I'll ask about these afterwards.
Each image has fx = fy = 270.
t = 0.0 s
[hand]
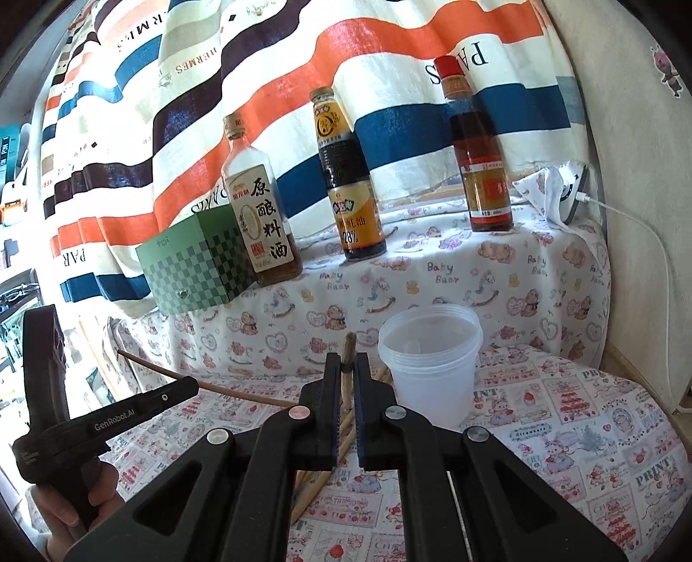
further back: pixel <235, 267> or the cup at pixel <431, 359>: pixel <235, 267>
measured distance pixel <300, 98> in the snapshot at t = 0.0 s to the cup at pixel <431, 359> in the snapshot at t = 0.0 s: 37.0cm
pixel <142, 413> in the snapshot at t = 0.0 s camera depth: 11.4cm
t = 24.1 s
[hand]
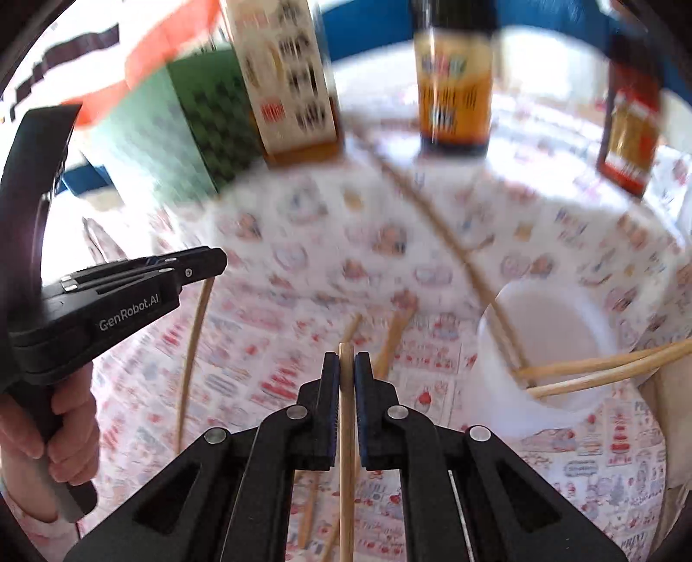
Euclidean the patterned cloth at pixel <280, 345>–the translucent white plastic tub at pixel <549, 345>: 24.2cm
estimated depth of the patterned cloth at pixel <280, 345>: 26.0cm
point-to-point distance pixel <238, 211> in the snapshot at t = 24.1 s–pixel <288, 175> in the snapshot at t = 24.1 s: 6.5cm
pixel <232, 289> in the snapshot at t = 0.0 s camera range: 35.1cm
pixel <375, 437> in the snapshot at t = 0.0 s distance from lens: 7.3cm
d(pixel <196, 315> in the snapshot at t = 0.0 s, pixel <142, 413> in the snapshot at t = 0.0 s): 30.2cm
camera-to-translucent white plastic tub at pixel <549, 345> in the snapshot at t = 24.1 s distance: 14.9cm
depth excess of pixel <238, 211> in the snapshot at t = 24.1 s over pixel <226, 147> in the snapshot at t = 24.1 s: 4.1cm
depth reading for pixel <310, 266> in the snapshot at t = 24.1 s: 25.3cm
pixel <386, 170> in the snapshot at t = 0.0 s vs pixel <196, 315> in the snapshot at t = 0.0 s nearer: pixel <386, 170> in the snapshot at t = 0.0 s
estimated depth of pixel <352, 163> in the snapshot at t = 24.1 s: 18.5cm
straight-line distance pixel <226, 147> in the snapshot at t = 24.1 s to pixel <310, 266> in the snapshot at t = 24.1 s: 13.7cm
